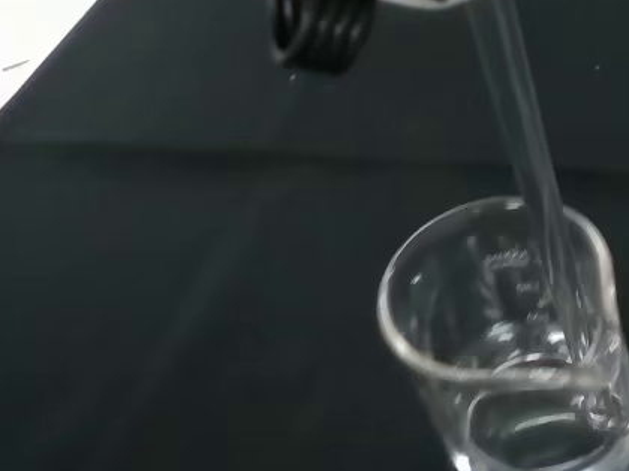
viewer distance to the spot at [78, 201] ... 532 millimeters.
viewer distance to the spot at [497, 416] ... 260 millimeters.
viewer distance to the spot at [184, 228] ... 484 millimeters.
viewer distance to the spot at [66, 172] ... 557 millimeters.
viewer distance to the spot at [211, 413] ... 395 millimeters.
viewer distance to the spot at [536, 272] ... 300 millimeters.
